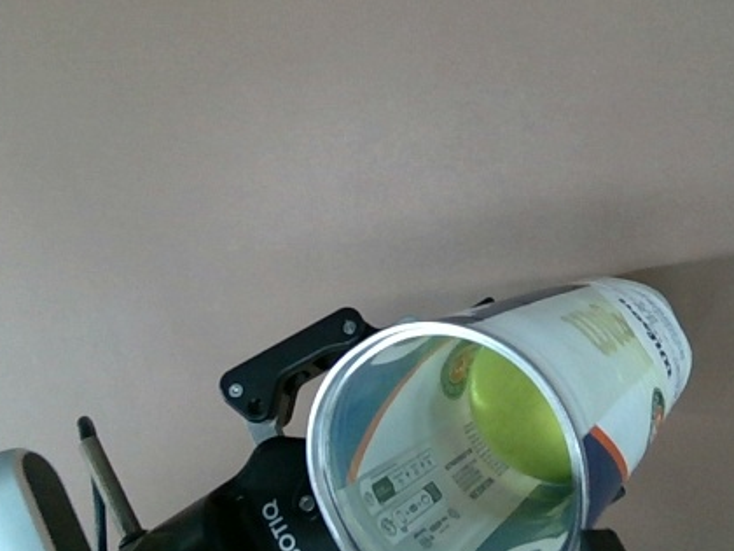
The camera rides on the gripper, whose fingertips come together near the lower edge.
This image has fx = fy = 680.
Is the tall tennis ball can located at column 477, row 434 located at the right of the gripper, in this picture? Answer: Yes.
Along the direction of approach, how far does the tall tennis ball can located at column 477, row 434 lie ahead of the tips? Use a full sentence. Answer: Counting only the direction the gripper points, the tall tennis ball can located at column 477, row 434 is ahead of the jaw tips by 0.084 metres.
